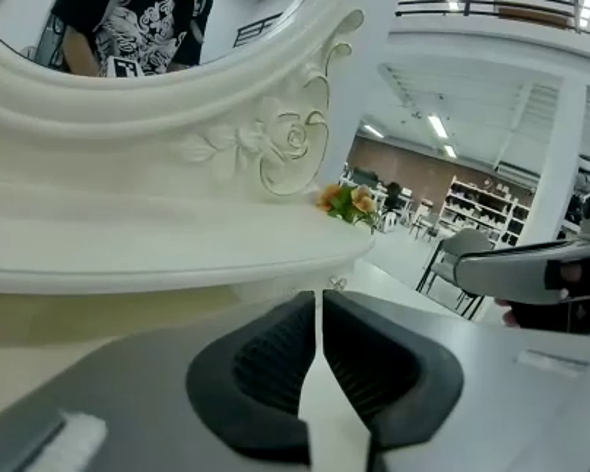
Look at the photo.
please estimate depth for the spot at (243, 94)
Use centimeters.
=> around 18.3 centimeters
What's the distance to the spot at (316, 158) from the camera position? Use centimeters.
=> around 29.3 centimeters
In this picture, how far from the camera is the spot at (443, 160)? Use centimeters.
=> around 394.0 centimeters
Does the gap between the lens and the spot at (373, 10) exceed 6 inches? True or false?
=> true
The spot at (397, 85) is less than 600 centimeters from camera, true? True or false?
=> true
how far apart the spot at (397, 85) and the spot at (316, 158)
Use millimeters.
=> around 3608 millimeters
